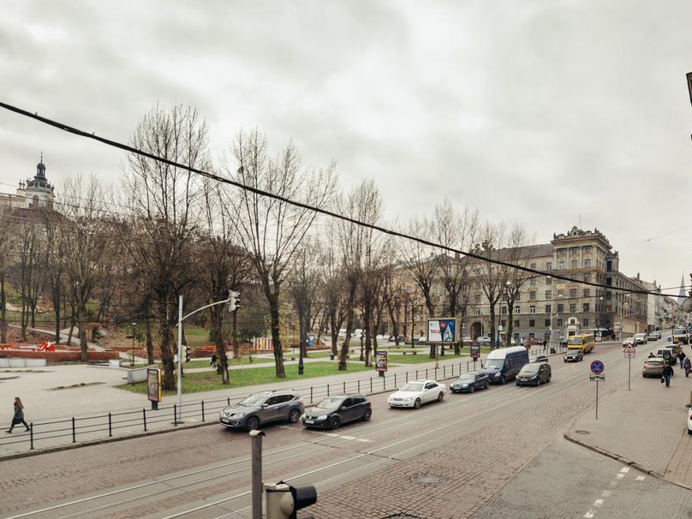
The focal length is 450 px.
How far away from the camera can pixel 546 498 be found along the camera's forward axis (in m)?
10.8

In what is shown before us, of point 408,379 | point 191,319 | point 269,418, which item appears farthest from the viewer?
point 191,319

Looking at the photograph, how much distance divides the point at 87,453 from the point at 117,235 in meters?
27.1

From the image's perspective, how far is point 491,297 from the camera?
57.3m

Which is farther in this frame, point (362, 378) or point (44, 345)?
point (44, 345)

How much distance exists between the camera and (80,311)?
1759 inches

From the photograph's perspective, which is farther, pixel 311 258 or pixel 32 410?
pixel 311 258

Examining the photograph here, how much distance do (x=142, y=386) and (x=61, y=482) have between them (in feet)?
65.8

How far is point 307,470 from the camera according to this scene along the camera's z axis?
12913mm

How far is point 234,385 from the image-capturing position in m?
30.8

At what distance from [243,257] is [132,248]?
26.4ft

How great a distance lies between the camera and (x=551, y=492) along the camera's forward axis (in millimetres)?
11239

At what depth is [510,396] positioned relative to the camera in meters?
27.5

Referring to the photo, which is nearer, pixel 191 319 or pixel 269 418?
pixel 269 418

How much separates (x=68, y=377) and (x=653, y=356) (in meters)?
49.0

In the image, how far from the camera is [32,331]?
58444 mm

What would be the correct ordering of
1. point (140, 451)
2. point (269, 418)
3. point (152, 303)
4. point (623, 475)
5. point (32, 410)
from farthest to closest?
point (152, 303)
point (32, 410)
point (269, 418)
point (140, 451)
point (623, 475)

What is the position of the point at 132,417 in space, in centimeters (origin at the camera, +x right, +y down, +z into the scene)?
(-1028, 764, 2100)

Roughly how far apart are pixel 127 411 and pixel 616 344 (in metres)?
79.1

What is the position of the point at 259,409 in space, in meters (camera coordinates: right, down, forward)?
(-3.73, 6.54, 18.92)

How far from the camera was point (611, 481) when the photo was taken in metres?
12.1

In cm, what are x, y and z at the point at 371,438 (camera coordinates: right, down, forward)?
(98, 708, 1723)

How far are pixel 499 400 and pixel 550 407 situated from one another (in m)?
3.20
